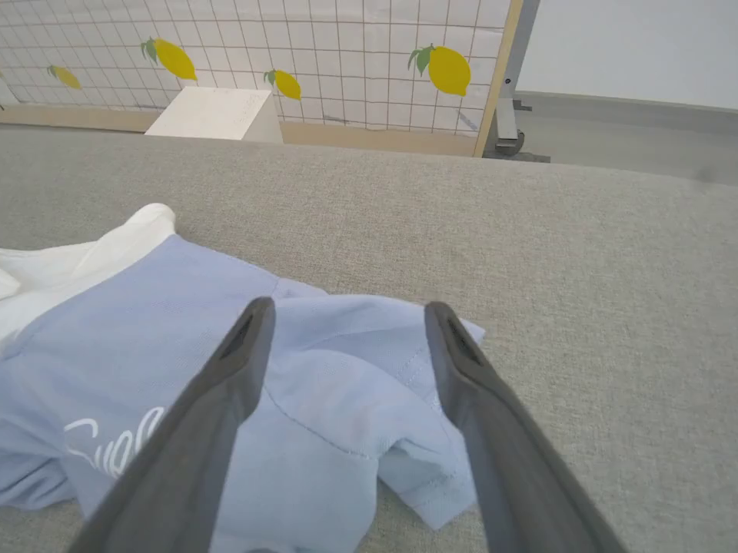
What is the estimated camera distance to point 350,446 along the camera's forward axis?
0.148 meters

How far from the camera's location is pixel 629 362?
0.745 feet

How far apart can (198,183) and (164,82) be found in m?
0.723

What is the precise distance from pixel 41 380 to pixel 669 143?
120.3 centimetres

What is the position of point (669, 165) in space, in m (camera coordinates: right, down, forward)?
(0.667, -0.248, 0.882)

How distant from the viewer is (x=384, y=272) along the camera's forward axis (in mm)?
260

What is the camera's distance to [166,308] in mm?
191

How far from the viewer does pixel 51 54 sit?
0.819m

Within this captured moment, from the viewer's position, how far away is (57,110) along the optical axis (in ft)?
3.145

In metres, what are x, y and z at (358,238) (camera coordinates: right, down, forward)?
(-0.008, -0.028, 0.278)

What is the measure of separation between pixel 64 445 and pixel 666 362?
31.8 cm

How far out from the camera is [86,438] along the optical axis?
0.506ft

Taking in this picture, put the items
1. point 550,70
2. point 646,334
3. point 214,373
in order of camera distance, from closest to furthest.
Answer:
point 214,373, point 646,334, point 550,70

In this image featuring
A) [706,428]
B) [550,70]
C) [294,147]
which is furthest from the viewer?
[550,70]

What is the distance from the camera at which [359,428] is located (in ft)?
0.495

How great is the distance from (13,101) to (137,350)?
1.304m

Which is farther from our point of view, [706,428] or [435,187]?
[435,187]

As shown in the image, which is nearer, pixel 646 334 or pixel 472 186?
pixel 646 334

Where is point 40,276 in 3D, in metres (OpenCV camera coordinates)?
(-0.204, 0.000, 0.214)

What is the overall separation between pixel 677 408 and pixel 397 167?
10.04 inches

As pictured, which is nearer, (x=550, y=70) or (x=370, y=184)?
(x=370, y=184)

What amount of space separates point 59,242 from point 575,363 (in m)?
0.373

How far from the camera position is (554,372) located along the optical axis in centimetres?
22.1
